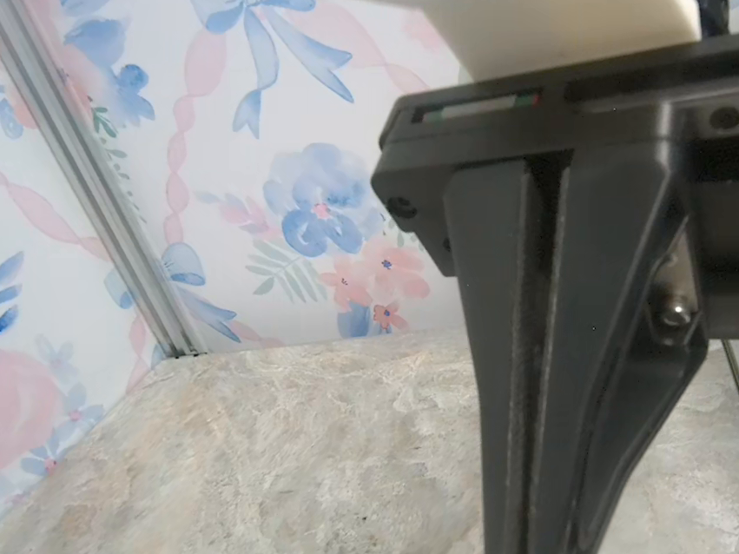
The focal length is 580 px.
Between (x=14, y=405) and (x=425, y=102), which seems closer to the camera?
(x=425, y=102)

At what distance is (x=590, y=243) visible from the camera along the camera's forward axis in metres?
0.100

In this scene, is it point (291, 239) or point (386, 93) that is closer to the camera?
point (386, 93)

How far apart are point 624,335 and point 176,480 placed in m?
0.579

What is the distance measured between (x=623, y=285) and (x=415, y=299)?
0.657 metres

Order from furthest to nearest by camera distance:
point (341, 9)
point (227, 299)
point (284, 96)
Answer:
point (227, 299)
point (284, 96)
point (341, 9)

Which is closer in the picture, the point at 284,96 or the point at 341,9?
the point at 341,9

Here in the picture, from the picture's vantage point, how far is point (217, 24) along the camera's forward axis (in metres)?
0.685

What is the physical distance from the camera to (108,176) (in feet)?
2.677

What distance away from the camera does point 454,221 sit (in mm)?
121

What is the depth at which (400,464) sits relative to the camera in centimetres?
50.5

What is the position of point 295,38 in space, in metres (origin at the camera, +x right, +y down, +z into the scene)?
(-0.067, -0.231, 0.660)

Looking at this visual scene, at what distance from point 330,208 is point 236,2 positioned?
0.218 metres

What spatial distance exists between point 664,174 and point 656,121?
0.011 m

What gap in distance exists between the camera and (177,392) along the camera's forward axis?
753 mm

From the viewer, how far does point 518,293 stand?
10.7 centimetres

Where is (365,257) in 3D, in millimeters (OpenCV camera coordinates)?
(2, -21, 751)

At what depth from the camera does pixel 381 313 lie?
778 mm

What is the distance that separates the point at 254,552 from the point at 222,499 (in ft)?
0.267

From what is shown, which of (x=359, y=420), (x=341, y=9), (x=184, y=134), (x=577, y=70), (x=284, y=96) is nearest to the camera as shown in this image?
(x=577, y=70)

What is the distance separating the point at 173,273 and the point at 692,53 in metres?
0.818

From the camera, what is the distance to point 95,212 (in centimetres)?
81.9

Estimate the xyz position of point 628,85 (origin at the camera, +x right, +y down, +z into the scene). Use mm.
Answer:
(53, -37, 112)
